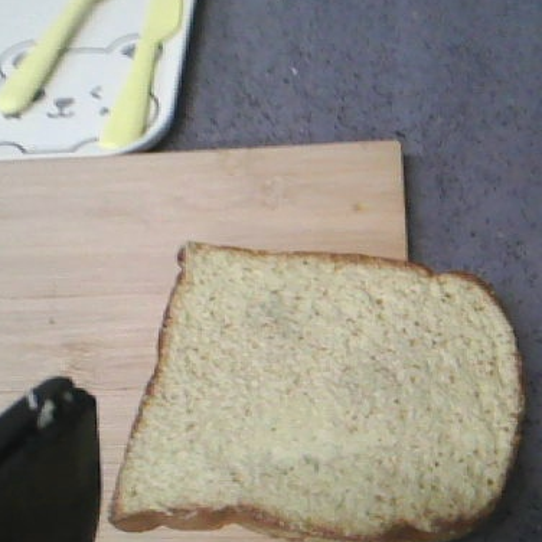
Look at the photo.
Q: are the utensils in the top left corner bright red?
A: no, they're pale yellow.
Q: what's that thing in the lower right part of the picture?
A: it's a slice of bread with a brown crust.
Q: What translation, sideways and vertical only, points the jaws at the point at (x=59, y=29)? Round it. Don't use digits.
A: sixteen centimetres to the left, three centimetres up
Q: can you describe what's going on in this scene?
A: a slice of bread is lying partly on a light wooden board, with one side sticking out past the board's edge over a dark speckled surface. behind it there's a white tray with a winking bear face and two yellow utensils on it. a black gripper part pokes in at the lower left.
